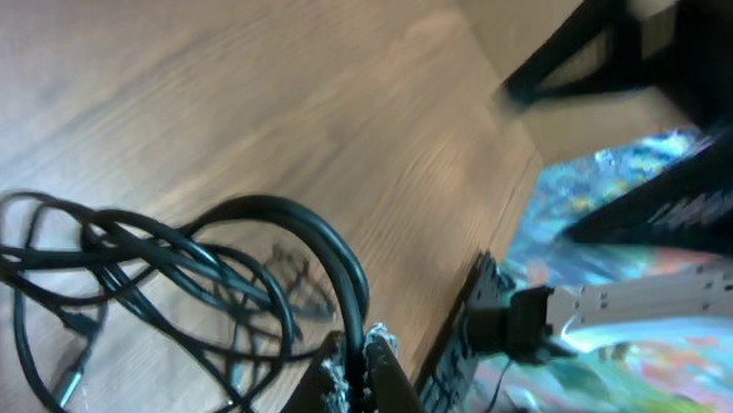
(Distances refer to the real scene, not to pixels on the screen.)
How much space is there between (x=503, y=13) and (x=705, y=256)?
0.83 m

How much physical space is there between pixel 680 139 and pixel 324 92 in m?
0.75

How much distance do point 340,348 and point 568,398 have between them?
5.668ft

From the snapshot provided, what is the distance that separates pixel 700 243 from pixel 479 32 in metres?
0.85

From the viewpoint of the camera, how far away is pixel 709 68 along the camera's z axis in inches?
6.84

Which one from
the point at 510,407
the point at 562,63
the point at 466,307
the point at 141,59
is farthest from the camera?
the point at 510,407

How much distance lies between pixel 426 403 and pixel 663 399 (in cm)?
118.5

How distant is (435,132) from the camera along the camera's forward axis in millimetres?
697

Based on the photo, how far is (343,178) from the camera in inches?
20.84

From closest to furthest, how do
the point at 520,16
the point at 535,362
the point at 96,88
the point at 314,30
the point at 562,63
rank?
the point at 562,63, the point at 96,88, the point at 535,362, the point at 314,30, the point at 520,16

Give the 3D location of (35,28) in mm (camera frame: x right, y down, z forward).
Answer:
(-275, -148, 333)

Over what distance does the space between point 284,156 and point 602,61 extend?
34.2 centimetres

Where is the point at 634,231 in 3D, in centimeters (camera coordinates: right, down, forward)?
(9.7, 0.9, 14.8)

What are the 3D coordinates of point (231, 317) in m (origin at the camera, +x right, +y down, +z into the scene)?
(-0.129, 0.106, 0.386)

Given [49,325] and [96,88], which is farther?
[96,88]

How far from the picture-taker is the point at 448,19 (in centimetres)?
82.7

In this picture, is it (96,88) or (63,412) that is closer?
(63,412)

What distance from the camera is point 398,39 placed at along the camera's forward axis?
0.69 meters

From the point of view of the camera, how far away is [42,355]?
11.35 inches

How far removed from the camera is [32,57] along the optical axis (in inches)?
12.88

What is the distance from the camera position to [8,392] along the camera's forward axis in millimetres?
273

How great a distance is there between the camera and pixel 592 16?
0.20 meters

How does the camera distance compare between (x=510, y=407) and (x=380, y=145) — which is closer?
(x=380, y=145)
